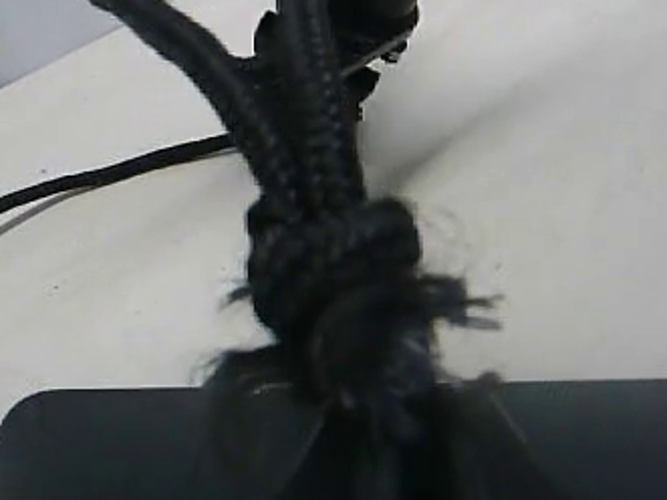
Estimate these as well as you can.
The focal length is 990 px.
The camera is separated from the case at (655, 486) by 9.4 in.
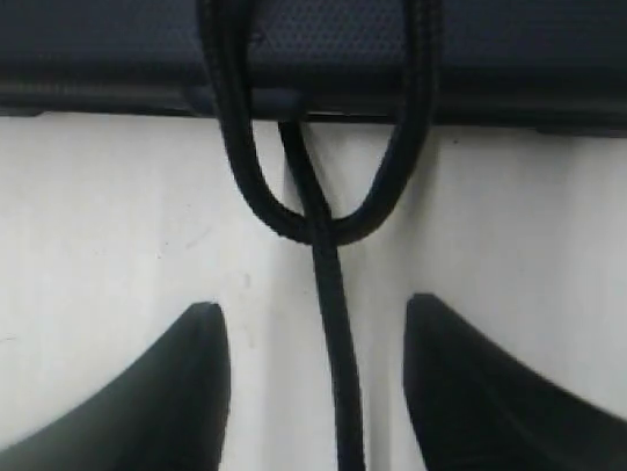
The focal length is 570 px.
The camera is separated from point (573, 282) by 6.6 in.
